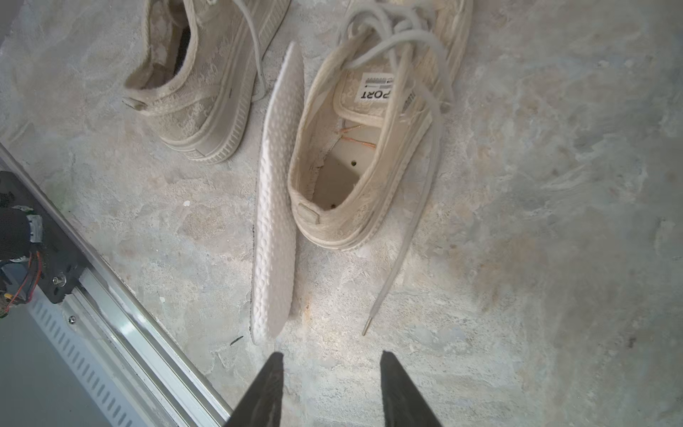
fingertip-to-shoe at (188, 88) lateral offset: 11.7 centimeters to the left.
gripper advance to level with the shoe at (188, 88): 15.7 centimeters.
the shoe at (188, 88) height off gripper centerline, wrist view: 9.5 centimeters up.
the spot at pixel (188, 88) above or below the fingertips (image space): Above.
